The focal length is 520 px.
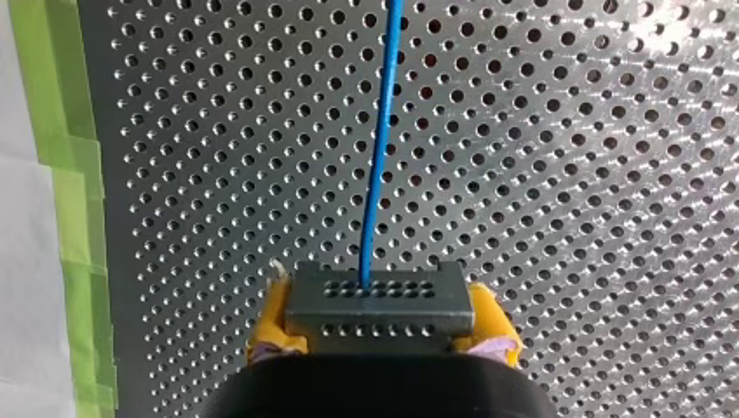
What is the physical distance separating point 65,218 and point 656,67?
1.423 ft

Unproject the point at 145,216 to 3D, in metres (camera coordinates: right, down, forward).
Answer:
(-0.174, -0.005, 0.405)

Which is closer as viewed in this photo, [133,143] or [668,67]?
[668,67]

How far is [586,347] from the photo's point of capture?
0.40 meters

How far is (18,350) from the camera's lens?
48.7cm

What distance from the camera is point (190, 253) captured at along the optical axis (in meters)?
0.41

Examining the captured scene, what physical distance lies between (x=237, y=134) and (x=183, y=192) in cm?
6.7

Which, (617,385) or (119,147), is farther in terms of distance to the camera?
(617,385)

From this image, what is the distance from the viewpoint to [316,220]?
0.39 meters

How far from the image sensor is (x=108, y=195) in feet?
1.32

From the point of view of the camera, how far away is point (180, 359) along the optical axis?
459 millimetres

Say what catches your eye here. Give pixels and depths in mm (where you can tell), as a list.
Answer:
- perforated tabletop (567, 175): 350 mm
- blue cable (377, 175)
- connector (380, 307)

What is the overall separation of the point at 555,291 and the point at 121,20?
355mm

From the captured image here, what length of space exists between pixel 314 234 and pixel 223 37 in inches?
5.87

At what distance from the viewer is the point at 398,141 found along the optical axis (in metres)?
0.35

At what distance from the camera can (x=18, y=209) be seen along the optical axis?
420 mm

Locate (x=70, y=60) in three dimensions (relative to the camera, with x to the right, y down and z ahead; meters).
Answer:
(-0.207, -0.113, 0.363)

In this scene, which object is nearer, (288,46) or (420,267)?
(288,46)
